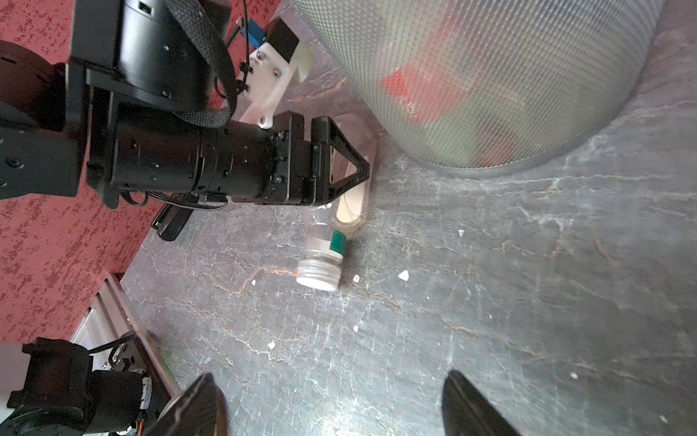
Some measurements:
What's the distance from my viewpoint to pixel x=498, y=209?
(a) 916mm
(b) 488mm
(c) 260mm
(c)
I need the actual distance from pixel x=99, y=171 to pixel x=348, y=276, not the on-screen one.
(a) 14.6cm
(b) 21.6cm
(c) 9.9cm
(b)
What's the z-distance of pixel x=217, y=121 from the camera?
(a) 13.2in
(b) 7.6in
(b)
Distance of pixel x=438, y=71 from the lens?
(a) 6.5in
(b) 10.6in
(a)
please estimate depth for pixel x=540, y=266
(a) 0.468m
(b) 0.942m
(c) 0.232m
(c)
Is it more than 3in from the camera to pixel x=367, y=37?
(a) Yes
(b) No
(a)
